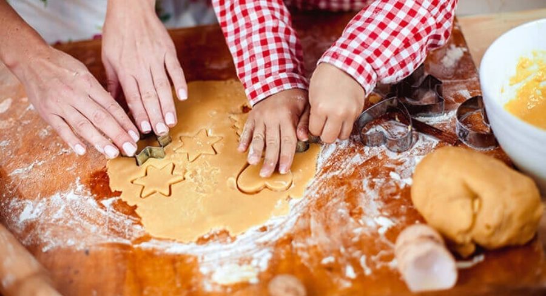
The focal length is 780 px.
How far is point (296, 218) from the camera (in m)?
0.916
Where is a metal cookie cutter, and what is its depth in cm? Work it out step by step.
Pixel: (381, 135)
Endpoints: (360, 115), (412, 135)
Size in pixels = √((412 − 360)² + (135 − 115)²) = 56 px
Actual size ≈ 7.3 cm
Depth = focal length × actual size ÷ size in pixels = 780 × 7.3 ÷ 56 = 101.7 cm
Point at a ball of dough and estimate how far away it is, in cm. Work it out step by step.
Pixel: (475, 200)
Endpoints: (414, 173), (537, 225)
Size in pixels = √((537 − 414)² + (225 − 173)²) = 134 px
Actual size ≈ 14.4 cm
Depth = focal length × actual size ÷ size in pixels = 780 × 14.4 ÷ 134 = 83.8 cm
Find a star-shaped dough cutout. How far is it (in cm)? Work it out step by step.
Pixel: (158, 181)
Endpoints: (133, 183), (183, 176)
Size in pixels = √((183 − 133)² + (183 − 176)²) = 50 px
Actual size ≈ 6.4 cm
Depth = focal length × actual size ÷ size in pixels = 780 × 6.4 ÷ 50 = 99.8 cm
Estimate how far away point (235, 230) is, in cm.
91.0
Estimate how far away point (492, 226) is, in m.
0.816
